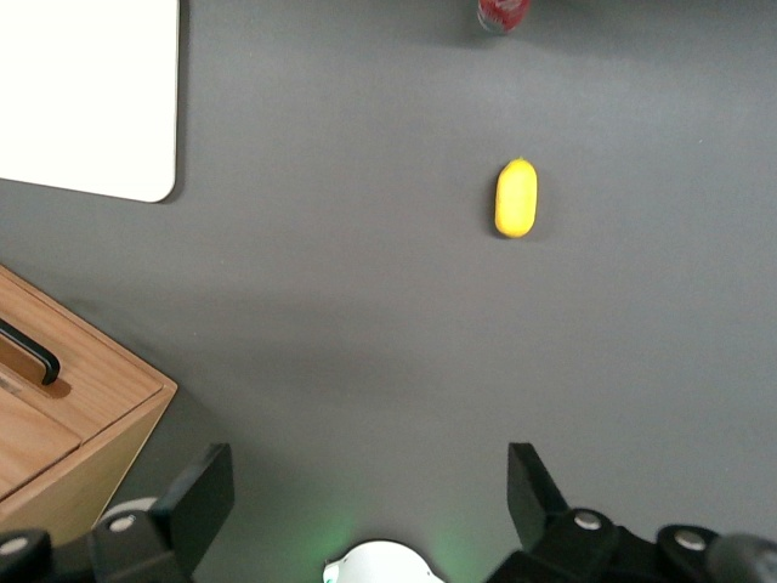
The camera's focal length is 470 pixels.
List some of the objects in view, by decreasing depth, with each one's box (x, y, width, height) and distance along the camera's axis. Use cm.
white rectangular board: [0, 0, 180, 202]; 56.7 cm
yellow capsule-shaped object: [495, 159, 43, 79]; 50.6 cm
wooden drawer box: [0, 266, 176, 278]; 47.9 cm

